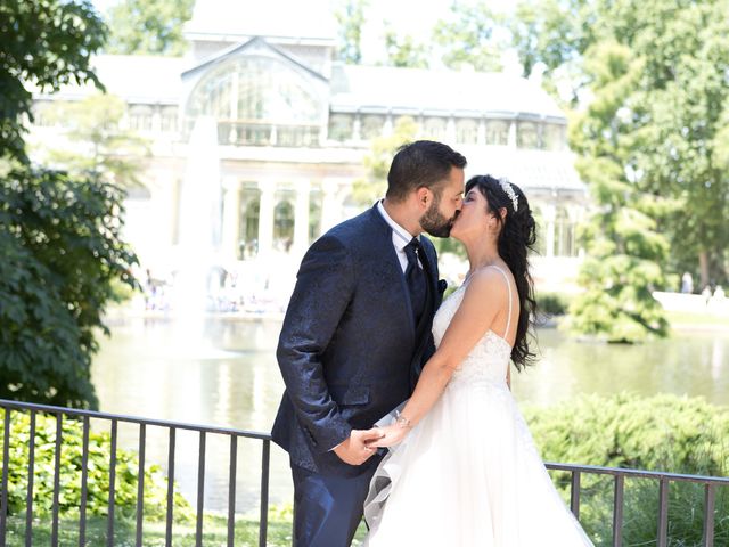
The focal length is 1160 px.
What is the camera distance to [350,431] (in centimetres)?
337

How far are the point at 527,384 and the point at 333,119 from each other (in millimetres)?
41253

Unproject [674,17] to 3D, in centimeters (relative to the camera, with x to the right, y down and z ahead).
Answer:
(1223, -1008, 4575)

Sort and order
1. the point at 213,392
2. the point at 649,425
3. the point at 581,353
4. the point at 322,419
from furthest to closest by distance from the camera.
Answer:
the point at 581,353 > the point at 213,392 > the point at 649,425 > the point at 322,419

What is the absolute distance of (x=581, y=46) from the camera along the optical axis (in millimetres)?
54375

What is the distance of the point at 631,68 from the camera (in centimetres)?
3697

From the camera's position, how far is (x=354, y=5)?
64.9m

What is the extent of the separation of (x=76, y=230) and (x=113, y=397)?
8.43m

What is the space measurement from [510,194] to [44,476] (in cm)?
478

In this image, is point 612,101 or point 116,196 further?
point 612,101

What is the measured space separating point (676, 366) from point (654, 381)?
366 centimetres

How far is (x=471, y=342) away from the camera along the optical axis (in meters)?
3.43

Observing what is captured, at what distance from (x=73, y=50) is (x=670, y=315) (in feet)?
124

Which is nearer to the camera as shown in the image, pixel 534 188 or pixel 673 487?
pixel 673 487

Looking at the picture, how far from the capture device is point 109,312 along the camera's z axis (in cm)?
3738

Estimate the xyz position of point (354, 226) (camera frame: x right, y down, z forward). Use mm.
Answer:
(-29, -141, 3455)

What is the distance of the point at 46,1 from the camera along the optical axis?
952 centimetres

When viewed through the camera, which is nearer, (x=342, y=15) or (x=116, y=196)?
(x=116, y=196)

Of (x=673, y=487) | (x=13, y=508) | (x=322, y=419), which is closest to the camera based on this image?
(x=322, y=419)

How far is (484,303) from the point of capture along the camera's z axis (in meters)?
3.46

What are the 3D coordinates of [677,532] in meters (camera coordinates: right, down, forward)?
(1.55, 1.29, 5.76)

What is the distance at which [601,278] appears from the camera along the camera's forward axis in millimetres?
36875

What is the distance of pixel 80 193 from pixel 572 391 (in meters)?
12.8
